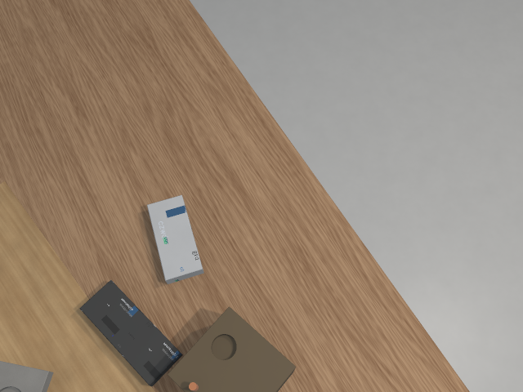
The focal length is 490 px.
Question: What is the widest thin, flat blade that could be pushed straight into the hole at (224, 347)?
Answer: 1.0 inches

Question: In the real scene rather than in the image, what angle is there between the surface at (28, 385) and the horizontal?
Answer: 0 deg

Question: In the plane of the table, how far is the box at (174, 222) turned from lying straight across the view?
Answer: 72 deg

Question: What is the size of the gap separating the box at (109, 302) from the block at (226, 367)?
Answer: 0.5 inches

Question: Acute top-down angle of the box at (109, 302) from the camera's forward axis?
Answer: 46 deg

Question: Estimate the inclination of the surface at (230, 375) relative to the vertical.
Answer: 90 deg

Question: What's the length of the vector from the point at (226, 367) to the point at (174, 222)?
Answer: 7.7 inches

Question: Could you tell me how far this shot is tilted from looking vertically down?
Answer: 25 deg

